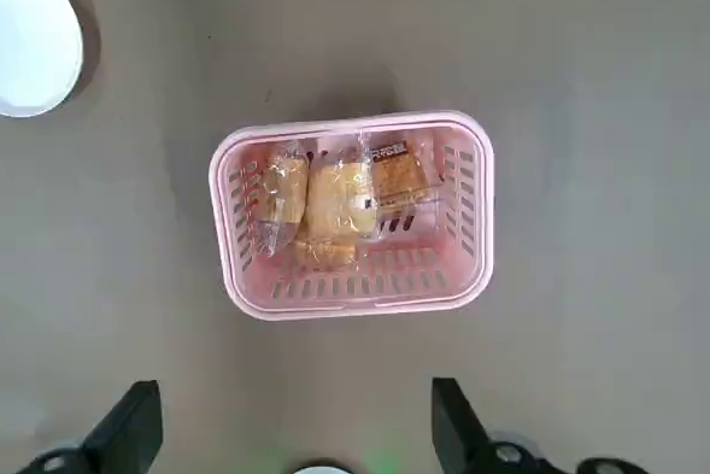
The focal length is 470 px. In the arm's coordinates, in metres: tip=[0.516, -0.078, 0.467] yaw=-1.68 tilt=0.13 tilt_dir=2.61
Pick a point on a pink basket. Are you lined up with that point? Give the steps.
Pink basket: at (429, 263)
Where the gripper would land: (336, 190)
Error right in the image ~ 0.110 m
Error up in the image ~ -0.096 m
Image right, in the arm's axes = (cos(yaw), sin(yaw)) = (cos(-1.68), sin(-1.68)) = (-0.109, -0.994)
Image up, in the arm's axes = (-sin(yaw), cos(yaw)) = (0.994, -0.109)
Move = error right * image right + error up * image up = 0.110 * (-0.109, -0.994) + (-0.096) * (0.994, -0.109) = (-0.107, -0.099) m
New position = tip + move = (0.516, -0.078) + (-0.107, -0.099) = (0.409, -0.177) m
Distance to move = sqrt((-0.107)**2 + (-0.099)**2) = 0.146 m
Lined up (within 0.02 m)? 0.146 >= 0.02, so no
